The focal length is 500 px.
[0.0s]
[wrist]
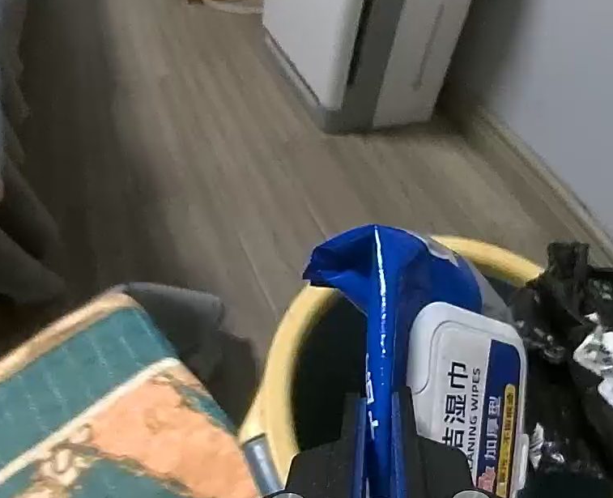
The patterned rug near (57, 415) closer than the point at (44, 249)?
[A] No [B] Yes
[B]
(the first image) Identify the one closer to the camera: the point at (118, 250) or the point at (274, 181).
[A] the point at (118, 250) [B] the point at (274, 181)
[A]
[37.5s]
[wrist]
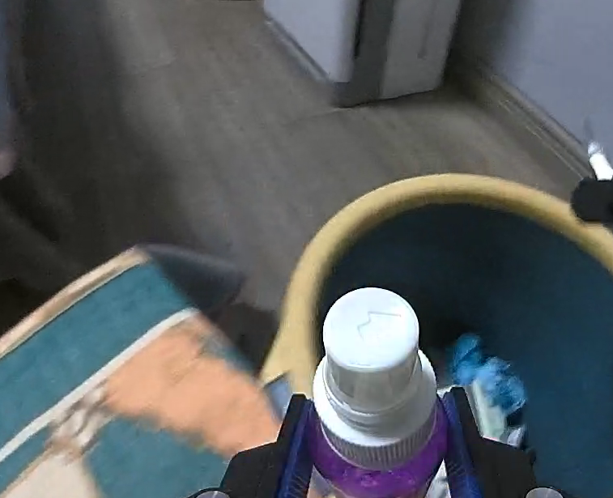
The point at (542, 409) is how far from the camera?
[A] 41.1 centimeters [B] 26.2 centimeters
[A]
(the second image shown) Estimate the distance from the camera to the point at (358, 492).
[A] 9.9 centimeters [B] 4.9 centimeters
[A]
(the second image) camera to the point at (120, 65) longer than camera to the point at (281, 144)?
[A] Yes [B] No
[A]
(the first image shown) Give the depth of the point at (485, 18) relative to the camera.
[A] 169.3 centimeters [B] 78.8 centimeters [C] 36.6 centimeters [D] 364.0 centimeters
[B]
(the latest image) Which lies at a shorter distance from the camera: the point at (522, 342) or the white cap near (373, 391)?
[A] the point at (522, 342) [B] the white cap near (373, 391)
[B]
